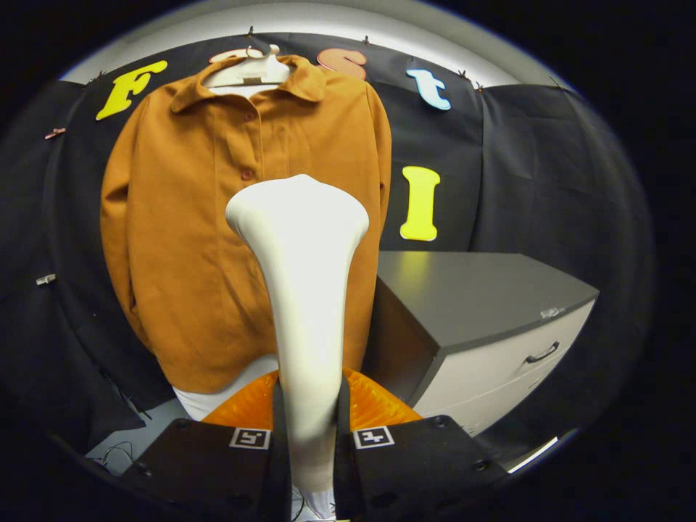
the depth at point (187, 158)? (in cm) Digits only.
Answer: 22.4
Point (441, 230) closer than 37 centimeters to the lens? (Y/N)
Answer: N.
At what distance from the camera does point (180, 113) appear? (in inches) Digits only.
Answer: 7.8
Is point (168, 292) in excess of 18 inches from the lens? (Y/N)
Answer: N.
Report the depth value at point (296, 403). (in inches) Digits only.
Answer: 3.9
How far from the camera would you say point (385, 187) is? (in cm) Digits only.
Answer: 31.7
